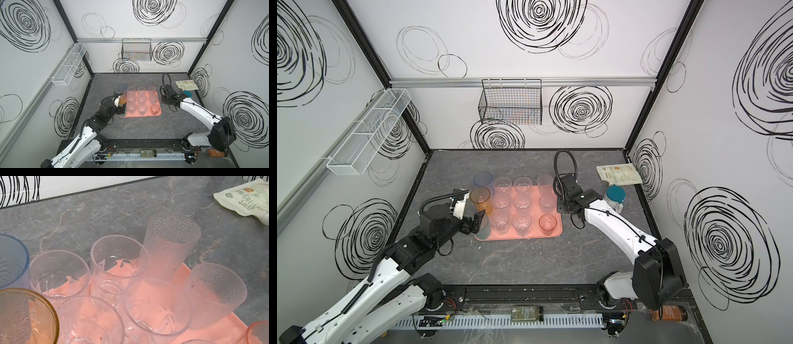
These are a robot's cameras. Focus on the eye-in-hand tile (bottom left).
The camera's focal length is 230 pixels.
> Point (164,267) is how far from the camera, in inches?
16 in
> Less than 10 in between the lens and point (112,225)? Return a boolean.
false
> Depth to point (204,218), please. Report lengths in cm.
64 cm
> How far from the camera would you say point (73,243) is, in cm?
48 cm
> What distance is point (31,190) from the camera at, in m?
0.57 m
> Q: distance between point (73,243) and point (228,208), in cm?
41 cm
